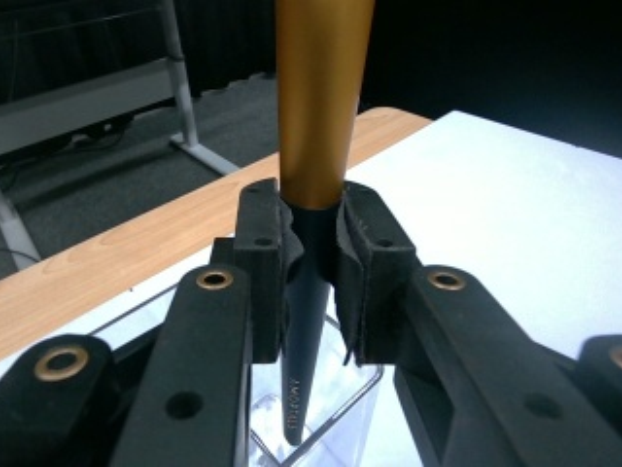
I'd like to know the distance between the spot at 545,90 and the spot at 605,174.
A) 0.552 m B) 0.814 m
A
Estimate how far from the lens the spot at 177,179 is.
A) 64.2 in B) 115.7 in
A
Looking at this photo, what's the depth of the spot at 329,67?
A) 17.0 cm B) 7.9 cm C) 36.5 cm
B
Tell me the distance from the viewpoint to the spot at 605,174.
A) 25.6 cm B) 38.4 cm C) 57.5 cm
B
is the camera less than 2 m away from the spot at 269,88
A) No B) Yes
A
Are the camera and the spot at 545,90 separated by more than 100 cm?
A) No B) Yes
A
